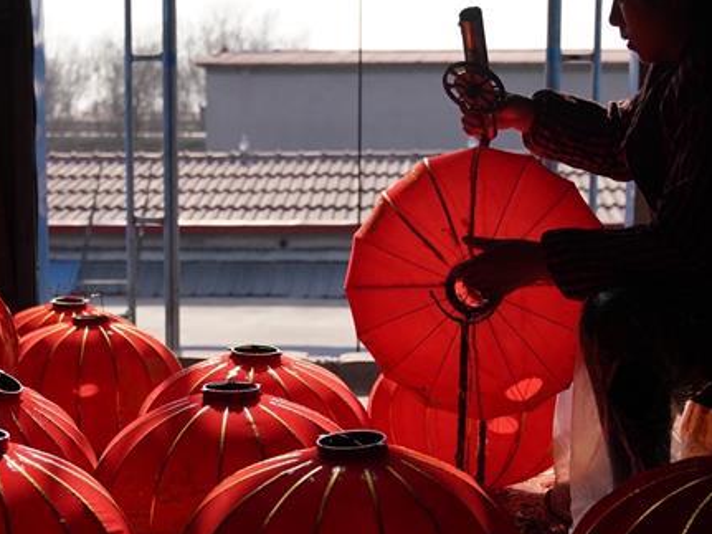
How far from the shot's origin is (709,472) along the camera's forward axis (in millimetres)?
2281

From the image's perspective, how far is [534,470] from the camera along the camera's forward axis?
3708mm

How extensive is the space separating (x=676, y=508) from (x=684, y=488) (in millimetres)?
47

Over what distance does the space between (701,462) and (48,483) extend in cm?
114

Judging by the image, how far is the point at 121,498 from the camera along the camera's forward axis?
2751mm

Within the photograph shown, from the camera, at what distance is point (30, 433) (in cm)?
286

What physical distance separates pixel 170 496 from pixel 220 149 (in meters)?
19.9

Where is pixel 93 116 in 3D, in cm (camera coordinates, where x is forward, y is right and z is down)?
(2094, -405, -231)

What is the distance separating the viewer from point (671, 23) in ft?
8.86

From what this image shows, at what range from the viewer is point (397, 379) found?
10.9ft

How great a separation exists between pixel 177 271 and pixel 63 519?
3937mm

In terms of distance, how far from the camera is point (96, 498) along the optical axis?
2.47 m

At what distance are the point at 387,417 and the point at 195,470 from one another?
97cm

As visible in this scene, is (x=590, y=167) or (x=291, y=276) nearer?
(x=590, y=167)

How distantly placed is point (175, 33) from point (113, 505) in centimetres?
384

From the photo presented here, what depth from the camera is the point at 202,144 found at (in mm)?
23785

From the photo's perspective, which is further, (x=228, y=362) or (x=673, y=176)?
(x=228, y=362)

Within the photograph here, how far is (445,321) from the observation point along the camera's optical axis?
3.24m

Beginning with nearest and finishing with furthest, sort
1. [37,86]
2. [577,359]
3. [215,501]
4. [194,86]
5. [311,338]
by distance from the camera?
[215,501] < [577,359] < [37,86] < [311,338] < [194,86]

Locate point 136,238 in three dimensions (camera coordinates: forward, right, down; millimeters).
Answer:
(6399, -1036, -132)

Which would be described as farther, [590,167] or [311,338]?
[311,338]

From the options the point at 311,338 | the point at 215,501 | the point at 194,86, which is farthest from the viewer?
the point at 194,86

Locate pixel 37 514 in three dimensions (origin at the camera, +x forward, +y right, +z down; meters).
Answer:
(2.33, -0.55, 0.43)
